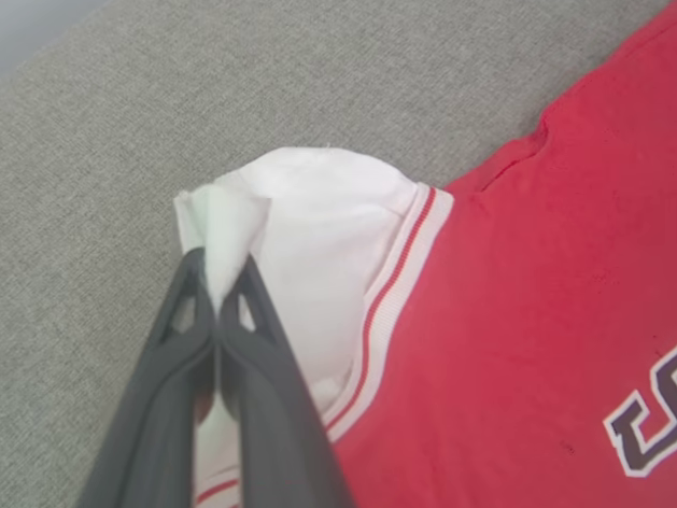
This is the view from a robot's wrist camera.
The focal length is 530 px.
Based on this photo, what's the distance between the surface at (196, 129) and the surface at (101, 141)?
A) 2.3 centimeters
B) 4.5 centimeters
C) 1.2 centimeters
B)
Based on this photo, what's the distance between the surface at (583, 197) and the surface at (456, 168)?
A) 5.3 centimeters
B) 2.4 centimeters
A)
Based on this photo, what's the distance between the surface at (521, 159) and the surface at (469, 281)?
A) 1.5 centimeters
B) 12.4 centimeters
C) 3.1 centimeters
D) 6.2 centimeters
D)
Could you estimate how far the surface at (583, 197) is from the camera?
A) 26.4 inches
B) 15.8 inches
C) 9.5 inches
C)
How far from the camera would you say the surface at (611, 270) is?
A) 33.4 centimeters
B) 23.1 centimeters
B)
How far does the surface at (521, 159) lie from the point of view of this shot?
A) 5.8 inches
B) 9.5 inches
B)
